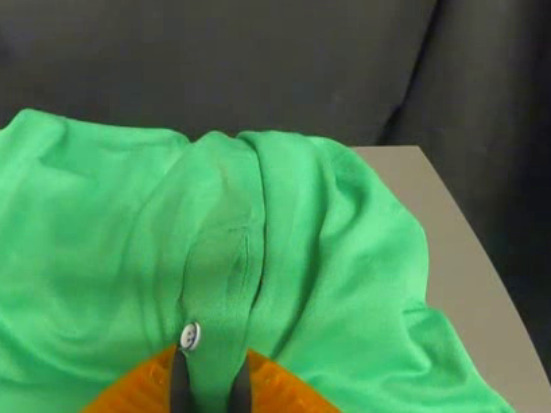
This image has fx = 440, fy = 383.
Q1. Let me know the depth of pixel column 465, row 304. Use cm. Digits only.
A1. 20

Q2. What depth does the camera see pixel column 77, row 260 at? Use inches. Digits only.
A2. 7

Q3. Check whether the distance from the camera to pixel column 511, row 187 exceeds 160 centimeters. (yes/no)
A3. no

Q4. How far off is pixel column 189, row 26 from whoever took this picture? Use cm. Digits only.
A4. 61

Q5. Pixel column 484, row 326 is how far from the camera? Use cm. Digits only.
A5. 19

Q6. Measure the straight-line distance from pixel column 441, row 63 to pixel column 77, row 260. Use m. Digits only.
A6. 0.73

